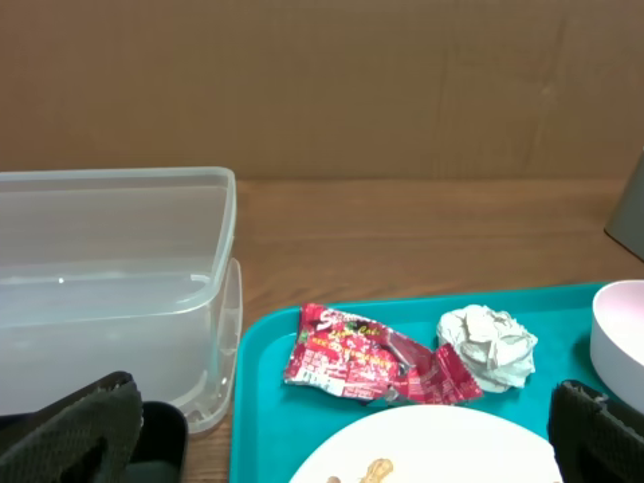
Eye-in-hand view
The gap between the jaw tips and the red snack wrapper is about 21 cm.
The lateral move that lines the hand up with the teal tray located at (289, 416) is 4 cm left.
For pointing at the teal tray, the required shift in the wrist image is down.
Moving straight along its axis, the tool tip reaches the level of the teal tray after 13 cm.
